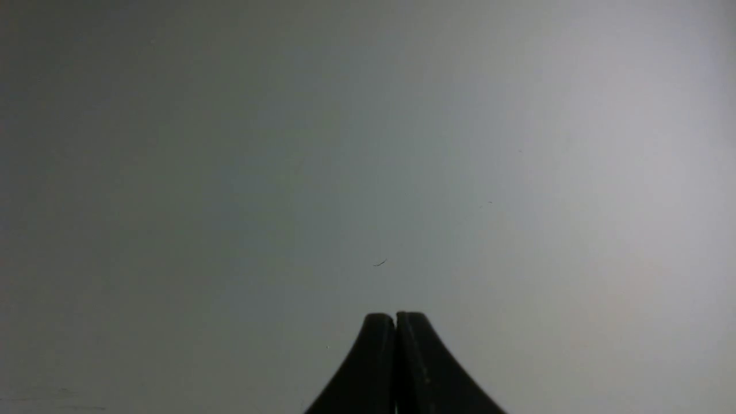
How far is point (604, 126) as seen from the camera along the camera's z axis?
0.41 meters

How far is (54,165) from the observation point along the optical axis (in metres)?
0.35

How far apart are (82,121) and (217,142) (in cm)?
9.0

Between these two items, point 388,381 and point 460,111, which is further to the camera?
point 460,111

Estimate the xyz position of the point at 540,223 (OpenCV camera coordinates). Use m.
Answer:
(0.120, 0.006, 0.389)

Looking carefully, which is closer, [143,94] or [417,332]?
[417,332]

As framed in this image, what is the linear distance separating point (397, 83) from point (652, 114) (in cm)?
20.8

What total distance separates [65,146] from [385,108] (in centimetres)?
21.9

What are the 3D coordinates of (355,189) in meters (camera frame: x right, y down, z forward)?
(-0.017, -0.019, 0.374)

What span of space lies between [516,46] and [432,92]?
0.265 ft

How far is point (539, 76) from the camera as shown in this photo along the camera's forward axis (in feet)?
1.34

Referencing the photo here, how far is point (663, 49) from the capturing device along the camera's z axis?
43.1 cm

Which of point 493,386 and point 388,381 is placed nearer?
point 388,381

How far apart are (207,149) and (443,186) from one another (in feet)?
0.55

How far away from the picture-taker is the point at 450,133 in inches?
15.25

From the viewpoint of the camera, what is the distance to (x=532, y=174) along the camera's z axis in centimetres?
39.4

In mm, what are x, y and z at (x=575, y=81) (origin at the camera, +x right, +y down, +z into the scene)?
(155, -106, 412)

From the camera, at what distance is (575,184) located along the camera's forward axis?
398 mm

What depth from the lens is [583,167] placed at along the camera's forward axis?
402 millimetres

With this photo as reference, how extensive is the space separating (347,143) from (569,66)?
188 millimetres

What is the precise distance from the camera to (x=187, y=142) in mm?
362
